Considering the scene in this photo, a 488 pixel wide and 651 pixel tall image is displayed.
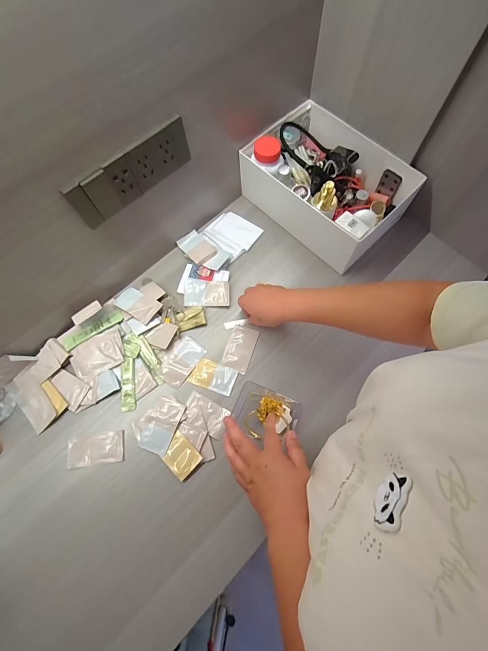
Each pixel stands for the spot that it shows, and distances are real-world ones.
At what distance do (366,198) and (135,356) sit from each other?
1.734 ft

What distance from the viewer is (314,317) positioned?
44.1 cm

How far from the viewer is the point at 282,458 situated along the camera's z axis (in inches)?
15.64

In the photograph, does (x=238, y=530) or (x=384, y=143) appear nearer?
(x=238, y=530)

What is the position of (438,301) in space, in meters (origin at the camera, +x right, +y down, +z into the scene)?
(0.230, -0.028, 0.347)

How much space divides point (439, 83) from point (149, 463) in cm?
83.0

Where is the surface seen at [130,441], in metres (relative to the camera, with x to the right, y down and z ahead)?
(-0.187, 0.195, 0.517)

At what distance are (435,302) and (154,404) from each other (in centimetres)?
45.6

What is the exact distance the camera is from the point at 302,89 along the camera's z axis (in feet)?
2.01

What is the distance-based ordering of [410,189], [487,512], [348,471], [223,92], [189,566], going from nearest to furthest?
[487,512], [348,471], [189,566], [223,92], [410,189]

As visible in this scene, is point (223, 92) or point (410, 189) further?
point (410, 189)

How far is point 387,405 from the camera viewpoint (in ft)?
0.86

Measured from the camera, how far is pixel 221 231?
65.2 cm

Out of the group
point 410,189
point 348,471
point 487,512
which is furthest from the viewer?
point 410,189

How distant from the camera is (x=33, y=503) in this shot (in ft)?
1.63

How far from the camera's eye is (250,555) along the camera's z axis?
0.45 metres

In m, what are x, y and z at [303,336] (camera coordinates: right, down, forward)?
(0.114, 0.021, 0.566)

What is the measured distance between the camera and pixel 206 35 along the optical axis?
43.0 cm

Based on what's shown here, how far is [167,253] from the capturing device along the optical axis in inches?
25.75

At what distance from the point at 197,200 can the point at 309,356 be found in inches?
15.59

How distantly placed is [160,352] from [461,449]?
479mm

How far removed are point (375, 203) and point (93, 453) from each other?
2.165 ft

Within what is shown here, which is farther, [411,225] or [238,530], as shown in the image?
[411,225]
